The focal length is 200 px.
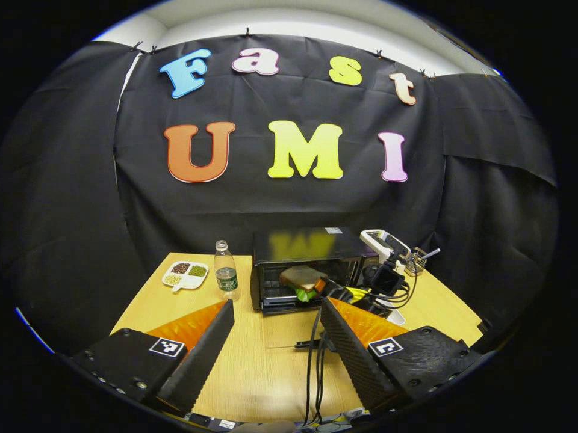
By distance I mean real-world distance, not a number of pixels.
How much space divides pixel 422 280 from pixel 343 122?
2.798 feet

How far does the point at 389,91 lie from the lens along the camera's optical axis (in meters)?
0.75

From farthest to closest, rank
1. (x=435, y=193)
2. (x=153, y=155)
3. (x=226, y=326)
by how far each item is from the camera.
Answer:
(x=435, y=193), (x=153, y=155), (x=226, y=326)

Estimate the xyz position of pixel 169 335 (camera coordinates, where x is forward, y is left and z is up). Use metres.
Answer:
(0.073, 0.067, -0.077)

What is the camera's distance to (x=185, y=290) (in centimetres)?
50.2

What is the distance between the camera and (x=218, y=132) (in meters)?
0.69

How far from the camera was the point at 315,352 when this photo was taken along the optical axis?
333 millimetres

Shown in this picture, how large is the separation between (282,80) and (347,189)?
66.1 cm

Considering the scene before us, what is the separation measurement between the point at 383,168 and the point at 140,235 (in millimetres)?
1227

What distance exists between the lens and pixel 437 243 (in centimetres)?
89.1

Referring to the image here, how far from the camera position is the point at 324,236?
21.74 inches

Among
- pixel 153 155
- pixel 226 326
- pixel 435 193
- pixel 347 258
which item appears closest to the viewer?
pixel 226 326

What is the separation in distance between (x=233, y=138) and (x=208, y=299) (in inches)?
27.13

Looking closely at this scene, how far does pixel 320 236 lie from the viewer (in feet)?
1.82

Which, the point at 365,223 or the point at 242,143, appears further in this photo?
the point at 365,223

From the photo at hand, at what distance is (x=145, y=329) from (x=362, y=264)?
610mm

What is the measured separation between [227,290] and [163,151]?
0.68 m

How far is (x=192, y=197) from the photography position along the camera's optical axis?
72.9cm

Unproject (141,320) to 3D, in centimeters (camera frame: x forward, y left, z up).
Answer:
(33.5, 40.3, -32.5)

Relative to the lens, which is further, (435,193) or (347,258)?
(435,193)

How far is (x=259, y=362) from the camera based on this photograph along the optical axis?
0.30 meters

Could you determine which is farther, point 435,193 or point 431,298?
point 435,193

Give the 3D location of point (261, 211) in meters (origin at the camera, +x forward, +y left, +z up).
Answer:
(0.807, 0.116, 0.025)
